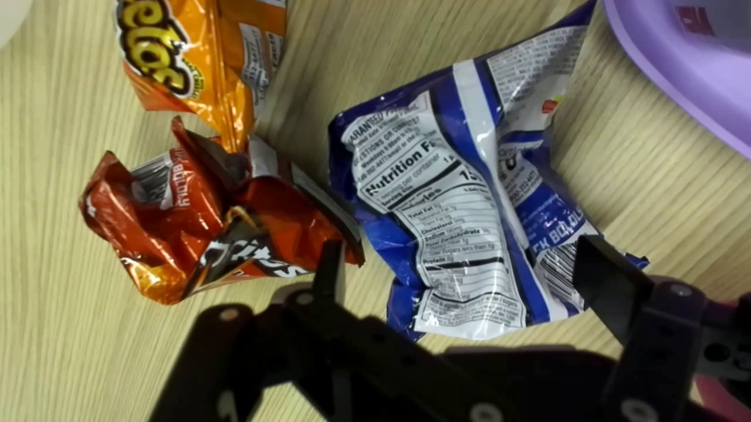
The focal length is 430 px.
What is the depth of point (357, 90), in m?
0.216
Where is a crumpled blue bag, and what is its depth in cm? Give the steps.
Location: (457, 198)
Edge pixels: (450, 66), (559, 319)
Apparent size = √((559 - 450)² + (319 - 66)²) = 275 px
Physical size ≈ 11.3 cm
Depth = focal length × physical size / apparent size = 430 × 11.3 / 275 = 17.7 cm
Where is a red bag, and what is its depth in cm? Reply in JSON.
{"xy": [182, 228], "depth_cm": 21.2}
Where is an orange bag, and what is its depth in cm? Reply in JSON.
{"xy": [217, 64], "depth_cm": 16.7}
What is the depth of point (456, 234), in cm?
18.9
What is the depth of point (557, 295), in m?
0.181
